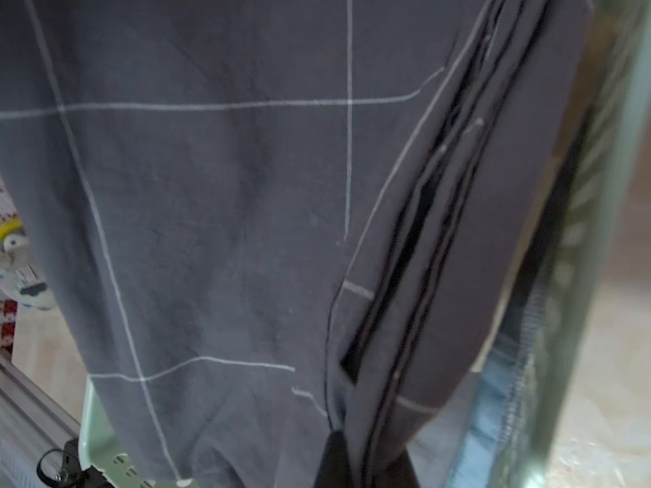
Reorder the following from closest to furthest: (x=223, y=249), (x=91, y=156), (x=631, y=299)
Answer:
(x=91, y=156) → (x=223, y=249) → (x=631, y=299)

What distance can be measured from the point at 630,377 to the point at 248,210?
187 millimetres

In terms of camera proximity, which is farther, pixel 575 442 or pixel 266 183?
pixel 575 442

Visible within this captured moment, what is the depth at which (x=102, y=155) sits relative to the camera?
0.106 metres

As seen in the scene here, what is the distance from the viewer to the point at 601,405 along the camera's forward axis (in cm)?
16.1

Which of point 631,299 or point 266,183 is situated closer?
point 266,183

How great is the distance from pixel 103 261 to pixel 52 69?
0.049m

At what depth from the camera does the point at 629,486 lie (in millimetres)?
153

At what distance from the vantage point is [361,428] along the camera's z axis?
0.249ft

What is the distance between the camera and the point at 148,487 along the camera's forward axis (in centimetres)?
22.9

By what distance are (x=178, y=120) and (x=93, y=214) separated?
0.115 ft

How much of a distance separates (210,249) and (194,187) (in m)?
0.020

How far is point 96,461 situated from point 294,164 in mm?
239

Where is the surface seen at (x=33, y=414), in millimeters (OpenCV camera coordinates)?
(-366, 203, 480)

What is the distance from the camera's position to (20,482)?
49.6 cm

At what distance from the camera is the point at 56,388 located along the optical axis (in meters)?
0.451

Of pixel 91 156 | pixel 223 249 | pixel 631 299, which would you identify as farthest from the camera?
pixel 631 299

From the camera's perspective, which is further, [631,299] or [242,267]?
[631,299]

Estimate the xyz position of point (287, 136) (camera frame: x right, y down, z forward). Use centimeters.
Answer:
(-1.2, -3.3, 12.1)

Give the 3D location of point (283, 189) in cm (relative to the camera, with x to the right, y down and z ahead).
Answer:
(-1.3, -1.7, 12.5)

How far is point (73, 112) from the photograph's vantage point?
9.8 centimetres

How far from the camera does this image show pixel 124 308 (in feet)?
0.390

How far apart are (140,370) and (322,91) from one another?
0.348 ft
